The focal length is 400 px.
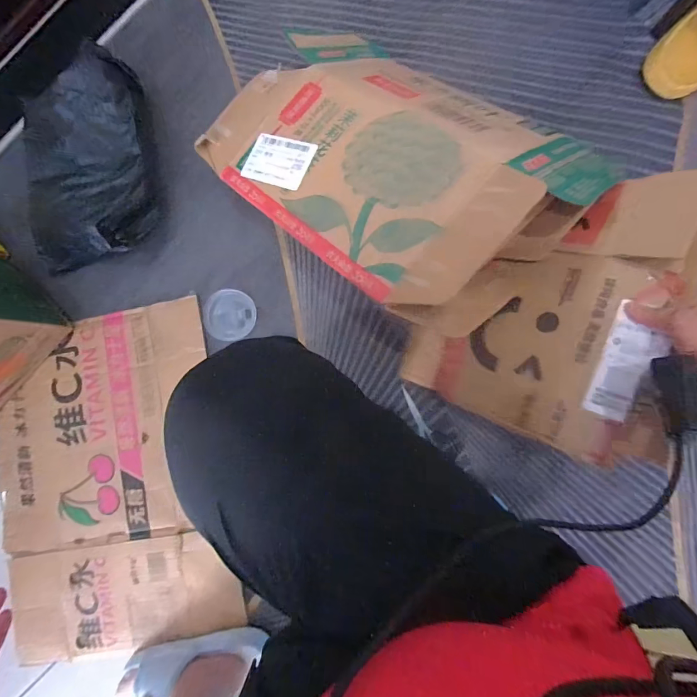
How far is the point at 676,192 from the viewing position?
45.8cm

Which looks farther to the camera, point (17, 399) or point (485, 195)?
point (17, 399)

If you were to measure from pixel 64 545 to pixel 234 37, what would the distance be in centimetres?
95.3

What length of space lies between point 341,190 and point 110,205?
1.216 feet

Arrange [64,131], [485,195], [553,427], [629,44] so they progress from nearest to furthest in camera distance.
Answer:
[485,195] → [553,427] → [64,131] → [629,44]

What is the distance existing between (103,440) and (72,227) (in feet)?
1.179

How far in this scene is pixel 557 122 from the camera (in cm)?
64.1

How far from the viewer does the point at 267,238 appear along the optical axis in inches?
25.92

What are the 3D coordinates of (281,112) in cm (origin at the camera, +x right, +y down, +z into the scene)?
(-9.7, -33.9, 53.3)

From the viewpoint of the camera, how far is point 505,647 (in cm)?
23.0

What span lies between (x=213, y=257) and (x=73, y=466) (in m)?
0.430

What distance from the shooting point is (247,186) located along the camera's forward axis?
0.527m

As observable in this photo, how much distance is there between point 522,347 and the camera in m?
0.504

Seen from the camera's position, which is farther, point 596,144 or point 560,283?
point 596,144

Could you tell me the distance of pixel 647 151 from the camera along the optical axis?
0.633m

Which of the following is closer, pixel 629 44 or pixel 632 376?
pixel 632 376

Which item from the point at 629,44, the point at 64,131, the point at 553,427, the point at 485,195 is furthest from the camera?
the point at 629,44

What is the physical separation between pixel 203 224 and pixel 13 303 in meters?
0.315

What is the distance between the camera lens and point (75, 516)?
659 millimetres

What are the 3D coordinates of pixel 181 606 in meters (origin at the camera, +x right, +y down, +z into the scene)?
(-0.274, 0.413, 0.652)

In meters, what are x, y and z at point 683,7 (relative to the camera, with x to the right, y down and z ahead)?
(0.509, -0.524, 0.612)

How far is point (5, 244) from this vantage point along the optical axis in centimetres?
65.7

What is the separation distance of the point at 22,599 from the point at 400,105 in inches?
38.38
